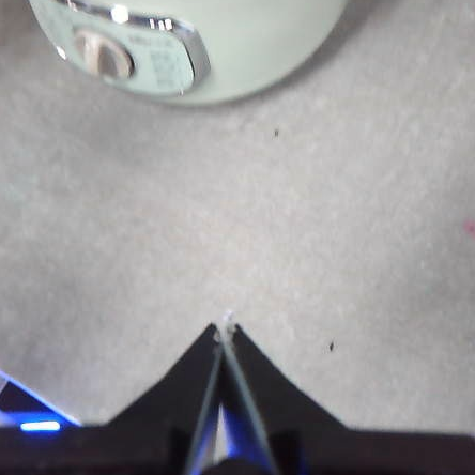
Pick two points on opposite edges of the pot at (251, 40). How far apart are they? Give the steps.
Real span ≈ 19.0 cm
Opposite edges: (54, 46), (320, 46)
Apparent span = 320 − 54 = 266 px
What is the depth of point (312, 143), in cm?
37.3
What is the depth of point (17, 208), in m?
0.377
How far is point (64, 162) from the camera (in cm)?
38.3
